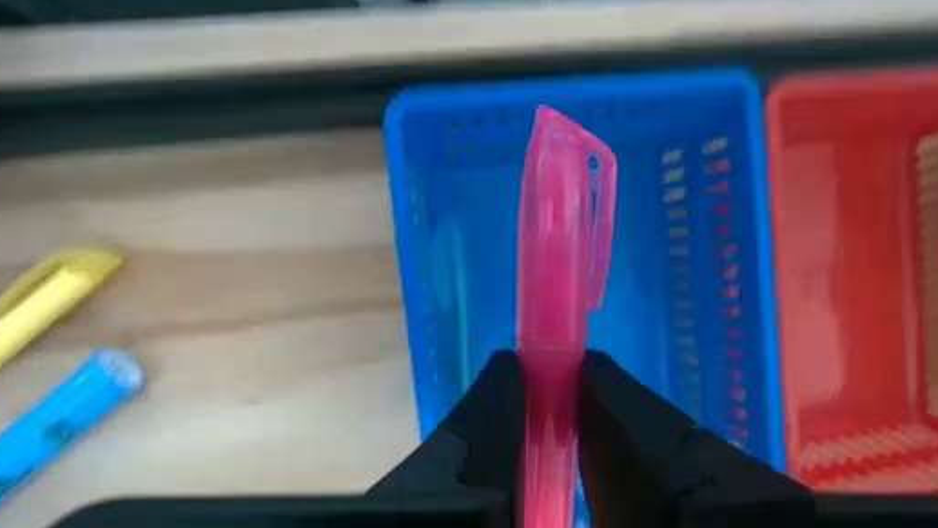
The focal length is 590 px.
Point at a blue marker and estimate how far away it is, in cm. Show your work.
Pixel: (106, 381)
Edges: (0, 434), (33, 475)
Apparent span = √((33 - 0)² + (475 - 434)²) = 53 px
Actual span ≈ 1.7 cm
Distance = focal length × actual span / apparent span = 590 × 1.7 / 53 = 18.9 cm
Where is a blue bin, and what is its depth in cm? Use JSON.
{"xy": [683, 323], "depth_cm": 22.9}
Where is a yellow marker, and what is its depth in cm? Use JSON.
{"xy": [57, 283], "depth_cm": 19.3}
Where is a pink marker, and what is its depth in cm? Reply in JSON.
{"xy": [570, 193], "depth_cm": 9.7}
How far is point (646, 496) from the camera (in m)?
0.066
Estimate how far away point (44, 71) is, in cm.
18.7
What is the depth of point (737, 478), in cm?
6.2
